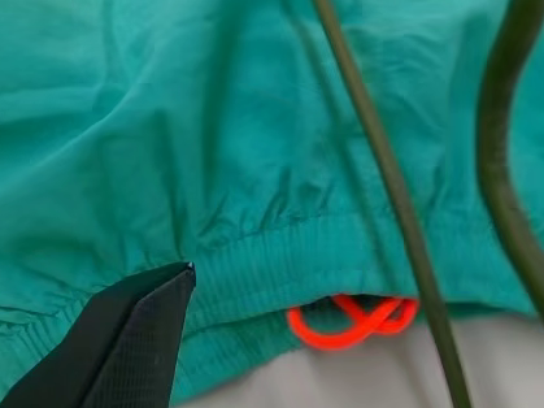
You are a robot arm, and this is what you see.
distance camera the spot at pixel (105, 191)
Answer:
128 mm
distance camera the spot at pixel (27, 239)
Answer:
131 mm
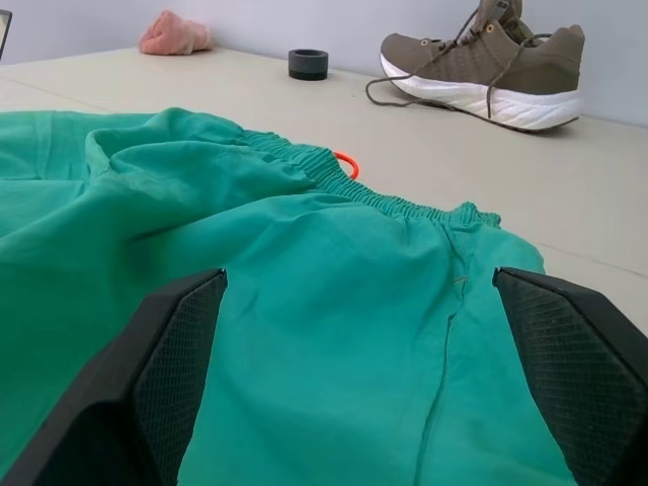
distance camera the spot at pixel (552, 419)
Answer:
77 mm
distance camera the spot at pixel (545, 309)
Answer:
81 mm
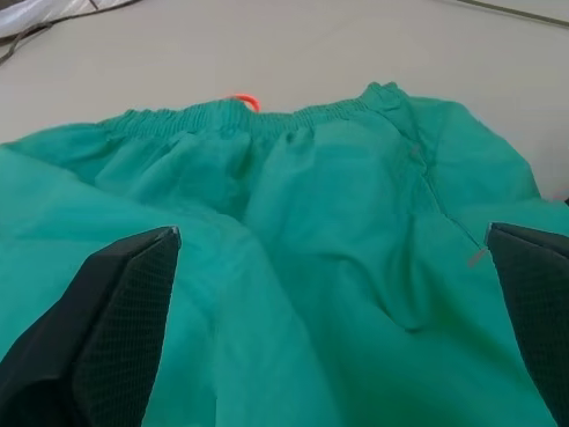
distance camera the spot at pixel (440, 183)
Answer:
237 mm
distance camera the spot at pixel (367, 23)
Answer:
448 mm
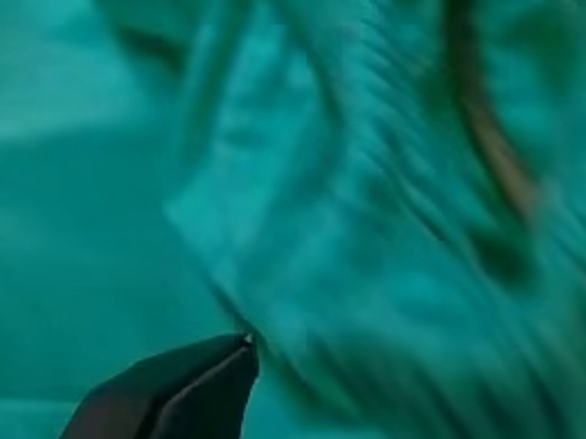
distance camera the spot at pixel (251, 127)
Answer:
148 mm
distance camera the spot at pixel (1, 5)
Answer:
165 mm
